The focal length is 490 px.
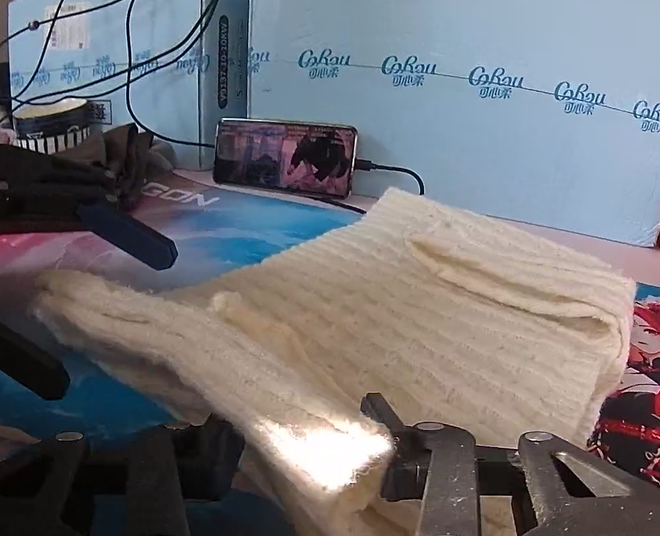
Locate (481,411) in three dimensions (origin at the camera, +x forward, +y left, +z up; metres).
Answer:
(0.203, -0.067, -0.062)

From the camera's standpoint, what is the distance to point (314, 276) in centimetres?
30.8

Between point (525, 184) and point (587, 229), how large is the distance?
0.287 ft

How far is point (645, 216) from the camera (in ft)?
1.50

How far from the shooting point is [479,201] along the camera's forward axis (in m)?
0.50

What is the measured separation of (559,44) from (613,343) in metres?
0.32

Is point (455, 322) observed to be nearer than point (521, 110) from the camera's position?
Yes

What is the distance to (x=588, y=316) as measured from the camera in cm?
25.4

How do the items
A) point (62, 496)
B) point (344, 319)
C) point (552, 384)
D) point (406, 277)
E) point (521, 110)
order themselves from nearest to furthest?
point (62, 496) → point (552, 384) → point (344, 319) → point (406, 277) → point (521, 110)

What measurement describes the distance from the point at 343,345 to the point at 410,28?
35.0 centimetres

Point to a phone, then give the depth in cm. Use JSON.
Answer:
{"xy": [284, 157], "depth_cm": 51.2}

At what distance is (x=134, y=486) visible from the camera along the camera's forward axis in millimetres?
69

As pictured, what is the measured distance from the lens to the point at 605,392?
0.22 meters

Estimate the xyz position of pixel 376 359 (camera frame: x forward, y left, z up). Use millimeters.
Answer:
(233, -22, -43)

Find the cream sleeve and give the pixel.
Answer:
[331,456]

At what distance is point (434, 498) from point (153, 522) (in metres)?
0.04

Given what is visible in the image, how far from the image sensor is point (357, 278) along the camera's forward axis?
308mm

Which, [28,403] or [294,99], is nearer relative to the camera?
[28,403]

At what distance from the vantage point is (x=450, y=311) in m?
0.28
